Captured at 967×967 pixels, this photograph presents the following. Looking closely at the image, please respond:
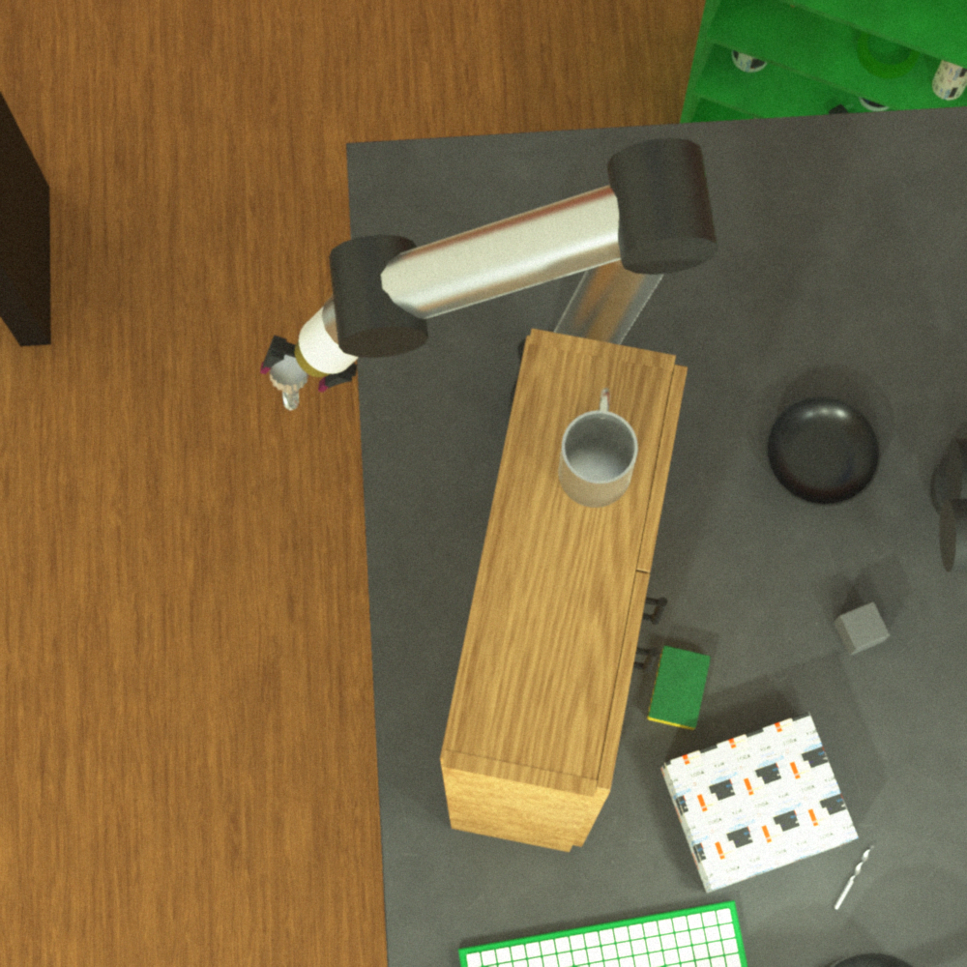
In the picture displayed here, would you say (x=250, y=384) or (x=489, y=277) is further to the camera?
(x=250, y=384)

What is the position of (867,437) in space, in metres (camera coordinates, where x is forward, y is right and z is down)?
(2.752, 0.520, -0.062)

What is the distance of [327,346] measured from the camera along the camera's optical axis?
2.366 metres

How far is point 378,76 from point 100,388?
2.616 ft

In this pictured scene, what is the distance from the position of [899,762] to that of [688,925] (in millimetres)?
353

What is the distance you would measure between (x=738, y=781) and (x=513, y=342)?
2.222 ft

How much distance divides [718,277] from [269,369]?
2.305ft

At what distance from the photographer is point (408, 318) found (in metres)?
2.262

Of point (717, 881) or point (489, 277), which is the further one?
point (717, 881)

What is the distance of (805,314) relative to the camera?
9.250 ft

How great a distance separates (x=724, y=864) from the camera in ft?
8.391

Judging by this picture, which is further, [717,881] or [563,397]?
[717,881]

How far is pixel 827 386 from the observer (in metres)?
2.792

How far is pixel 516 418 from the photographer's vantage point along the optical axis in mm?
2133

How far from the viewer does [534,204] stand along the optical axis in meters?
2.863

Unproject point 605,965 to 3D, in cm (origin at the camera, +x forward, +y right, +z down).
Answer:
(257.2, 15.5, 61.0)

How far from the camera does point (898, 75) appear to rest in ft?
11.141
